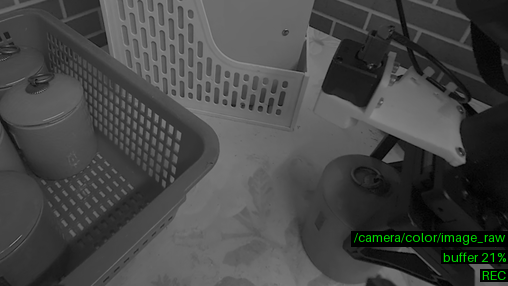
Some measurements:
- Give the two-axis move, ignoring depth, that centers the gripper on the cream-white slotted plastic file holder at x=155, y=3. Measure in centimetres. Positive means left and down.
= +6.8, -2.6
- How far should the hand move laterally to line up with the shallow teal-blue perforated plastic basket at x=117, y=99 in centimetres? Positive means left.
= +10.8
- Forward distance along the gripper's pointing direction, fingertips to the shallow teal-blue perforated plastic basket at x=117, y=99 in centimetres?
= 24.9
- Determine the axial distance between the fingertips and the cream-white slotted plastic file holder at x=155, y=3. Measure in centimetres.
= 30.3
